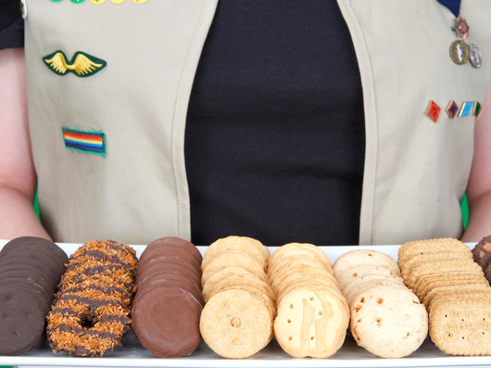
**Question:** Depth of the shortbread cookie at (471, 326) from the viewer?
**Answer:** Close to 24.2 in.

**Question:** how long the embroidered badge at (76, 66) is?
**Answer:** It's 1.7 in long.

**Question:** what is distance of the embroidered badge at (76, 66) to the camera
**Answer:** The embroidered badge at (76, 66) sits about 28.5 in away.

